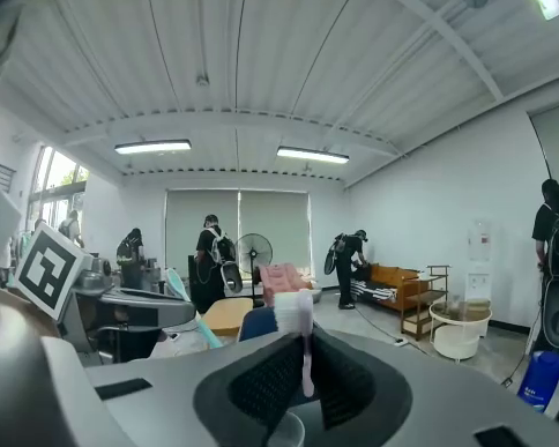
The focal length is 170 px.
(1) which one is more distant the spot at pixel x=313, y=276 or the spot at pixel x=452, y=129
Tell me briefly.
Solution: The more distant is the spot at pixel x=313, y=276.
(2) i need the depth for the spot at pixel x=199, y=138
A rough figure will do. Tell me briefly.
Solution: Close to 2.7 meters.
(3) In this picture, how far from the camera is the spot at pixel x=456, y=221? A rough figure will do. Tell me briefly.
Solution: It's 1.7 meters away.
(4) Of the spot at pixel x=422, y=341 and the spot at pixel x=400, y=90, which one is farther from the camera? Tell me briefly.
Solution: The spot at pixel x=400, y=90 is the farther one.
(5) What's the depth to the spot at pixel x=290, y=129? A rough figure will do. Tell me briefly.
Solution: 2.3 meters from the camera.
